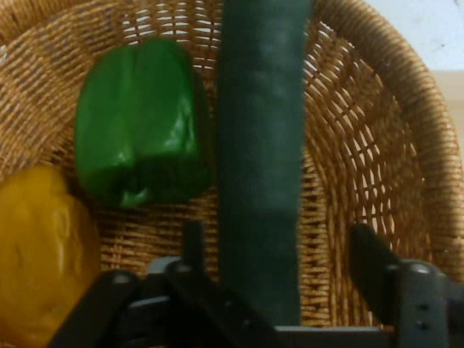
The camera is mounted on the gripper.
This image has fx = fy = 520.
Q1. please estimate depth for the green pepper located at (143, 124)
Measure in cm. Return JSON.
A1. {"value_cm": 23.6}

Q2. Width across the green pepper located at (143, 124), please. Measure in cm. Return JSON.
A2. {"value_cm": 6.6}

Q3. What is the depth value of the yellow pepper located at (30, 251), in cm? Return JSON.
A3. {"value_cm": 23.4}

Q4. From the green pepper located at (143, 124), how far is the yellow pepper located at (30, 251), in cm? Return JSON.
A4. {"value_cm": 7.6}

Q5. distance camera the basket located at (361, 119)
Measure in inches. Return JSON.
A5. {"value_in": 10.1}

